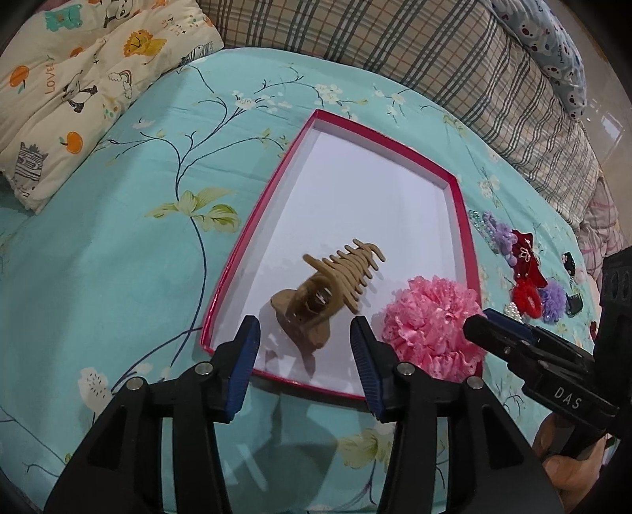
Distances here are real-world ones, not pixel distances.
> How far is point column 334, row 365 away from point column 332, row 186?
16.6 centimeters.
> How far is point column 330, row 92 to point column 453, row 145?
23.1 centimeters.
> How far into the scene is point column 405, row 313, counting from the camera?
15.5 centimeters.
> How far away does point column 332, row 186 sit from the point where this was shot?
23.4 centimeters.
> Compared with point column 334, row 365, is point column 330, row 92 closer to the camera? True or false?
False.
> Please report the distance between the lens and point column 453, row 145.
33.5 centimeters.
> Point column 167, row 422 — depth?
10.3 centimeters.
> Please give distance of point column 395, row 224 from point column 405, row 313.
10.9 centimeters.
